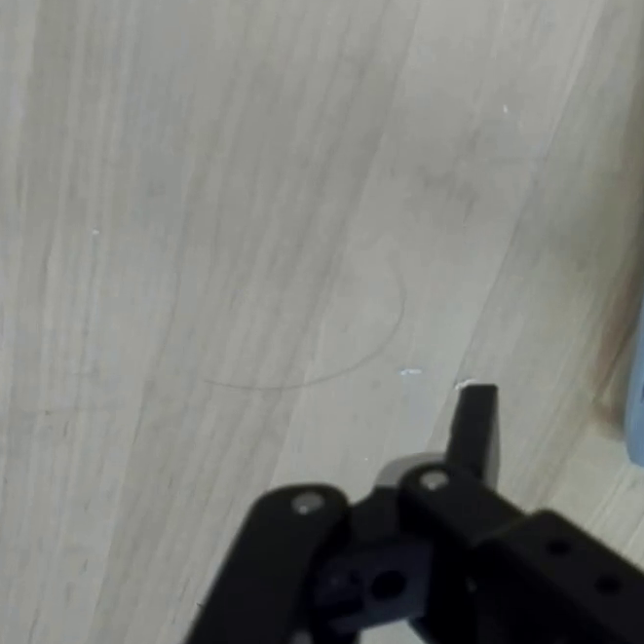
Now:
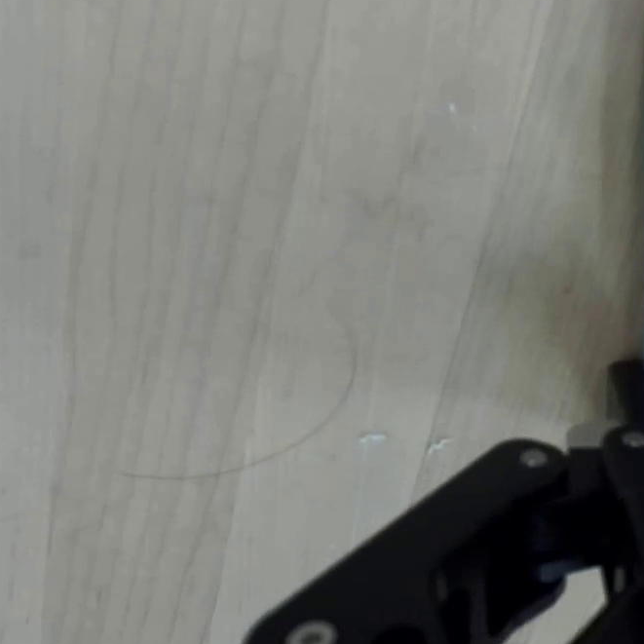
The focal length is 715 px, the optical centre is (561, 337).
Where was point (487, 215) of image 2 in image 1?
[524, 197]
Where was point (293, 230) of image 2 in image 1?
[367, 194]
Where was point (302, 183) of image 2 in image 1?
[379, 157]
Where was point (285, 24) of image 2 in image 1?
[381, 30]
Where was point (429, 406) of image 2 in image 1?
[459, 350]
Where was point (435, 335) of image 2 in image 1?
[471, 291]
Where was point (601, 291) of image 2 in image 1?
[610, 269]
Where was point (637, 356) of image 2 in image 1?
[632, 323]
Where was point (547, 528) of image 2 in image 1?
on the gripper
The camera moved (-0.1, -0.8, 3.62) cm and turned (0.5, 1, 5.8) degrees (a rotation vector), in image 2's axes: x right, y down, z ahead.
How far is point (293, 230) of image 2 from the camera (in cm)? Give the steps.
In image 1: (367, 194)
Lens distortion: small
Corrected for the turn = (367, 194) rotated by (-0.5, -1, -5.8) degrees = (341, 221)
Shift in x = 341 - 293 = 48 px
Pixels from centre = 341 - 561 = -220 px
Depth = (focal length * move right - pixels from centre * move ahead) / shift = (715 * (-0.1) - (-220) * 3.62) / 48 = (-71.5 - (-796.4)) / 48 = 724.9 / 48 = 15.1 cm
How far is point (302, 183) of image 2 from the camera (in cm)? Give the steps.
In image 1: (379, 157)
Lens distortion: small
Corrected for the turn = (379, 157) rotated by (-0.5, -1, -5.8) degrees = (349, 183)
Shift in x = 349 - 302 = 47 px
Pixels from centre = 349 - 561 = -212 px
Depth = (focal length * move right - pixels from centre * move ahead) / shift = (715 * (-0.1) - (-212) * 3.62) / 47 = (-71.5 - (-767.44)) / 47 = 695.94 / 47 = 14.8 cm
